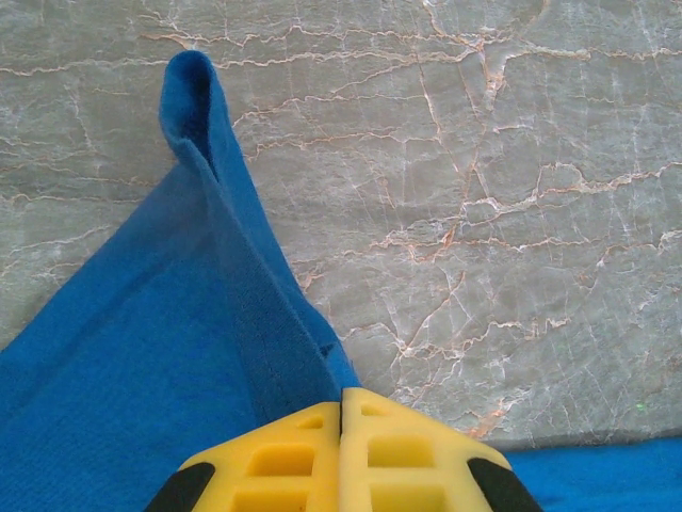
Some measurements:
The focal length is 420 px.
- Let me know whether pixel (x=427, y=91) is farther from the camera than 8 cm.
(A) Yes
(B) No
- A
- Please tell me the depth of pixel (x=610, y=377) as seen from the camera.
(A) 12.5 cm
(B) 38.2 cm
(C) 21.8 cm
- C
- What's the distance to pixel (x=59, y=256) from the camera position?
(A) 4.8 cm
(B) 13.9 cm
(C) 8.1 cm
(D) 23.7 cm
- B
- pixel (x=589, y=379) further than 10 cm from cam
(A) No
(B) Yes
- B
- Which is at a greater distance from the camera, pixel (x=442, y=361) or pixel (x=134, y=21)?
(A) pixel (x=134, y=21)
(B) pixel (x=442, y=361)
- B
